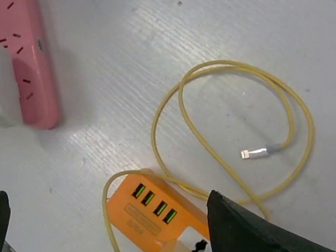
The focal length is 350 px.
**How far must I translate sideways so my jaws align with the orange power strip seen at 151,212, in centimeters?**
Right: 3.1cm.

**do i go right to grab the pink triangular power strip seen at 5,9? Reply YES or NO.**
NO.

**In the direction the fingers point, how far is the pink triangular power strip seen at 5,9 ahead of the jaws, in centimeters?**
Approximately 21.8cm.

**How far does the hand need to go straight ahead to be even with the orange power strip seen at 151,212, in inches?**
Approximately 2.4in.

